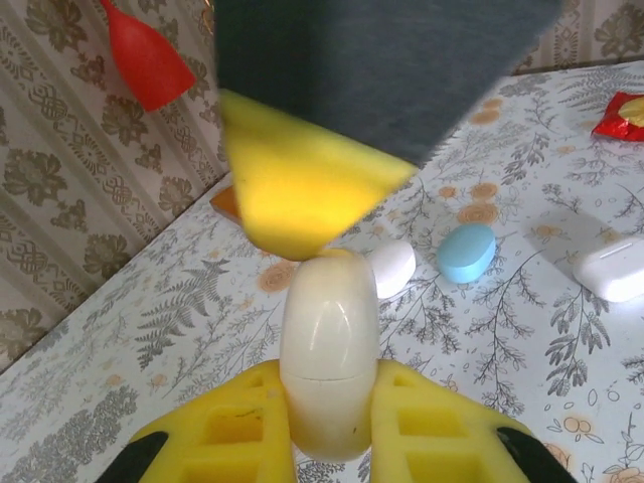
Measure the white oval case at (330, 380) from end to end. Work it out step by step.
Actual size ≈ 4.3 cm
Edge pixels: (330, 250), (330, 460)
Size in pixels = 460 − 250 = 210 px
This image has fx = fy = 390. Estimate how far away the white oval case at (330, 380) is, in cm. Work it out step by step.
Depth = focal length × actual size ÷ size in pixels = 390 × 4.3 ÷ 210 = 8.0 cm
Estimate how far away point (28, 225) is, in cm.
48.3
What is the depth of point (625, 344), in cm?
25.6
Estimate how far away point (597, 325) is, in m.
0.272
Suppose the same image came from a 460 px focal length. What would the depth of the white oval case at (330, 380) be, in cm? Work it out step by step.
Depth = focal length × actual size ÷ size in pixels = 460 × 4.3 ÷ 210 = 9.4 cm
